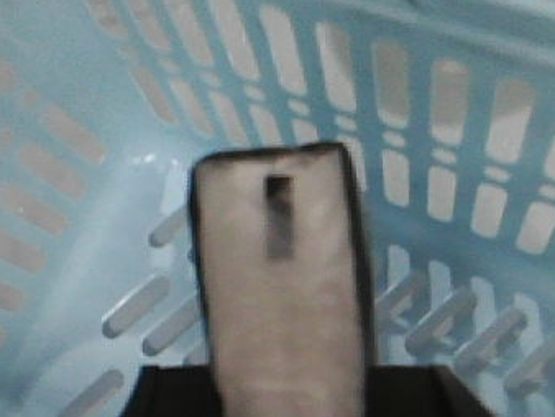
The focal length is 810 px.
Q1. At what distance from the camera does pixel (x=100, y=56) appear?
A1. 32.7 centimeters

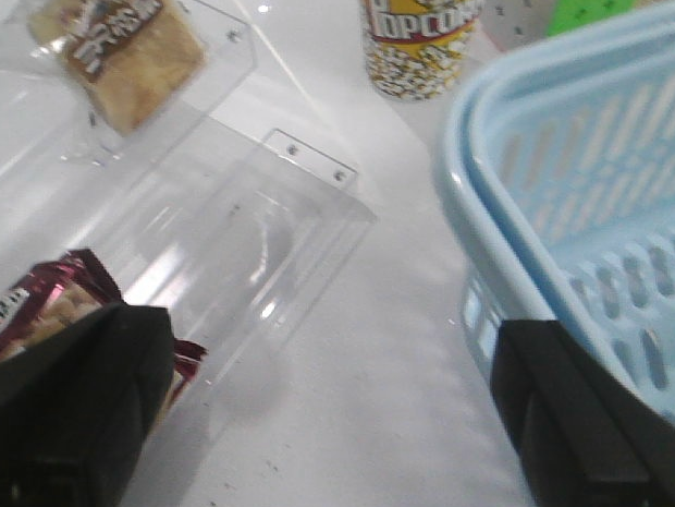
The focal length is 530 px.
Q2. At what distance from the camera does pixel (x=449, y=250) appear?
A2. 39.8 centimeters

